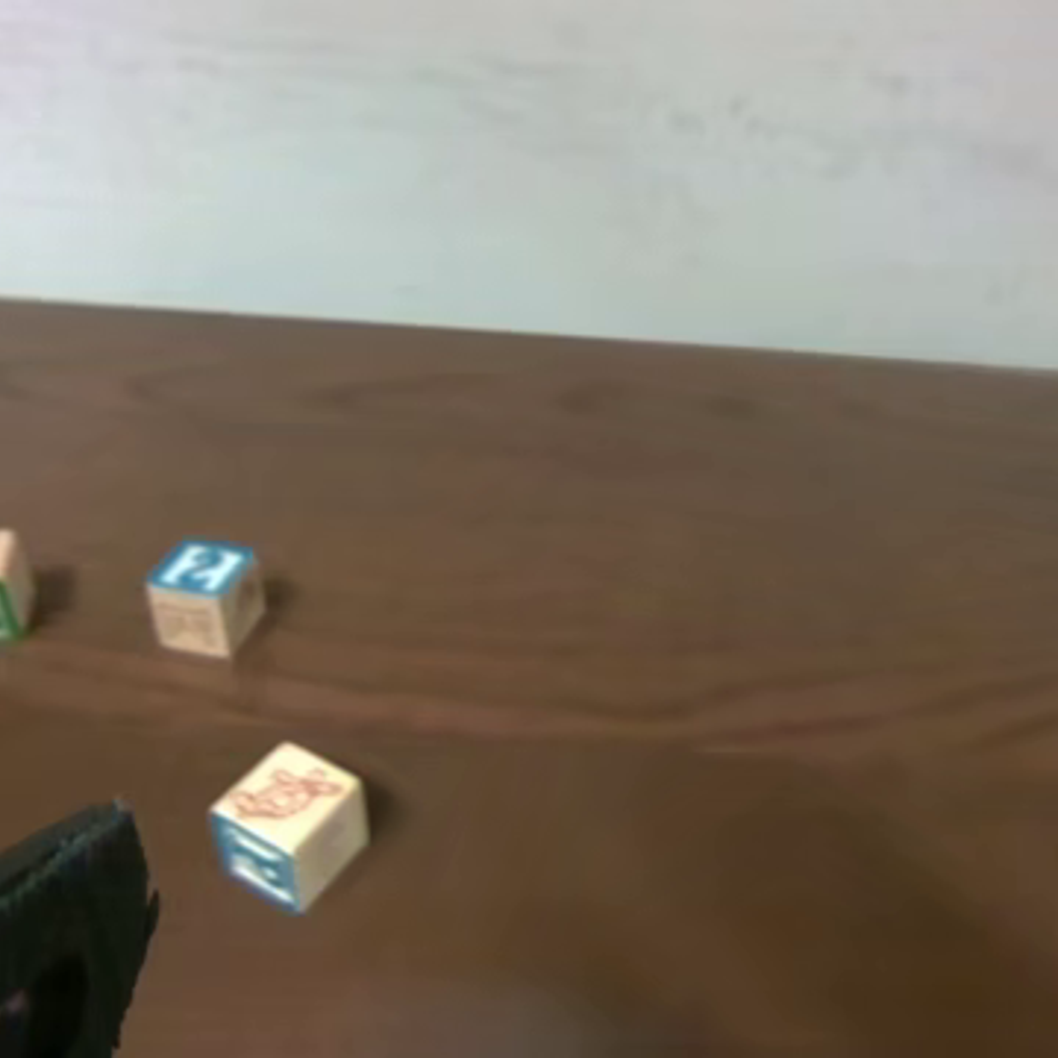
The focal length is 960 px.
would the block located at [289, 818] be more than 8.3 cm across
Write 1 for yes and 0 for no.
0
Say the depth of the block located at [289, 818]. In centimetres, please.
About 26.4 cm
